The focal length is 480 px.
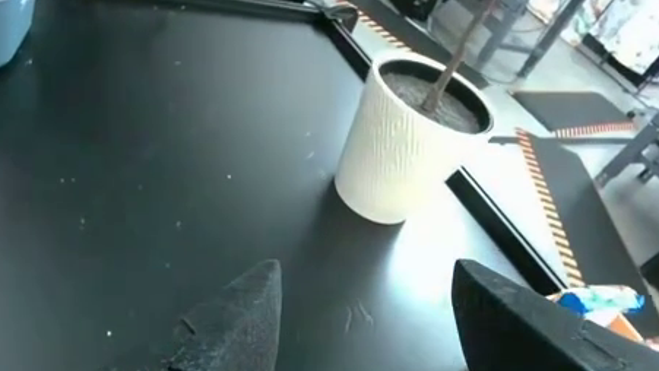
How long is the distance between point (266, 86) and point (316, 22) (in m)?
0.248

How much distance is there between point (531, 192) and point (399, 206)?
2240 mm

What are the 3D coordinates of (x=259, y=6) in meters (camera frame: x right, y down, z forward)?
(-0.107, -0.272, 0.738)

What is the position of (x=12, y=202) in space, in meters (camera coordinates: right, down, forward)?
(-0.234, 0.013, 0.351)

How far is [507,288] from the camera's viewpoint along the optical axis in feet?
0.288

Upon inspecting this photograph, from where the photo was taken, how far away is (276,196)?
0.466m

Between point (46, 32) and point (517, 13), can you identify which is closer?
point (46, 32)

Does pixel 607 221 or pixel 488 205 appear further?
pixel 607 221

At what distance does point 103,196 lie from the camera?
387 millimetres

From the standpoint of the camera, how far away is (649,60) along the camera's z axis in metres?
4.475

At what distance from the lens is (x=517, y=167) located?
2638 mm

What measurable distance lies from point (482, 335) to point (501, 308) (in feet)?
0.034

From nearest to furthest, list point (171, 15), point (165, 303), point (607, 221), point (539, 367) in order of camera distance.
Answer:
point (539, 367), point (165, 303), point (171, 15), point (607, 221)

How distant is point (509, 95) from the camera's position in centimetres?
338.0

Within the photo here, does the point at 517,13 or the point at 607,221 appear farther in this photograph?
the point at 517,13

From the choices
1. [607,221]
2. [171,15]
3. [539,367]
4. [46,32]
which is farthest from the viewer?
[607,221]

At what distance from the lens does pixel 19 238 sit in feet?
1.094

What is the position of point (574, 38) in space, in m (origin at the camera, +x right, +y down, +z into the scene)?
(2.553, -1.524, 4.986)

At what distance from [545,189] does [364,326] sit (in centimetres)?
246.4

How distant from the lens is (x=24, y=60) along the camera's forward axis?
1.531 ft

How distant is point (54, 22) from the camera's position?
53.1 centimetres

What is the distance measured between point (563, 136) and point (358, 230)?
124.75 inches

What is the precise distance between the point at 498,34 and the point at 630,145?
120.4cm
